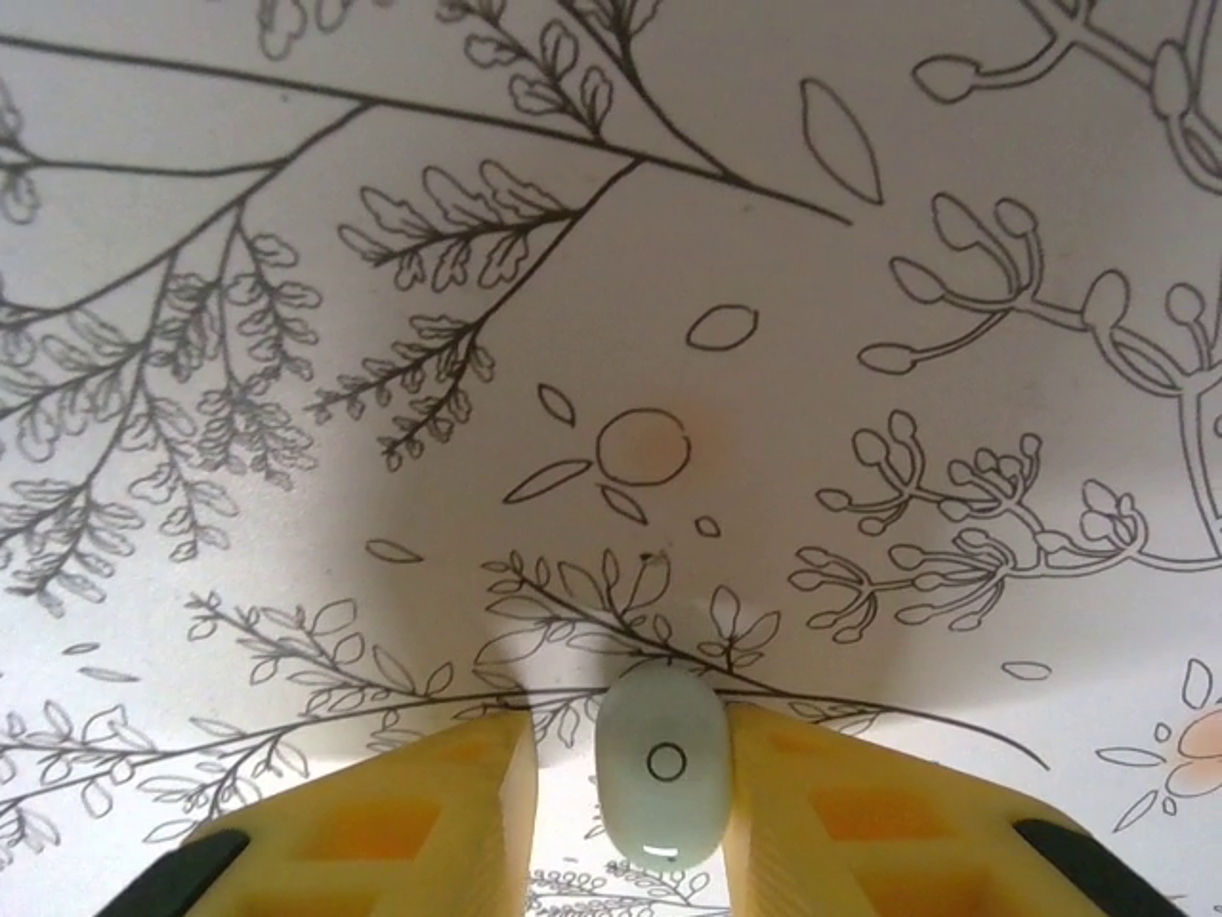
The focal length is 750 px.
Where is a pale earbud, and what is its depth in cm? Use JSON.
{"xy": [663, 767], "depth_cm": 8.0}
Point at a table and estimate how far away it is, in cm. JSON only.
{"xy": [384, 230], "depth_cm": 5.9}
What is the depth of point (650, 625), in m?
0.084
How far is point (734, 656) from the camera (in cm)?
8.7
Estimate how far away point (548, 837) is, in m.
0.104
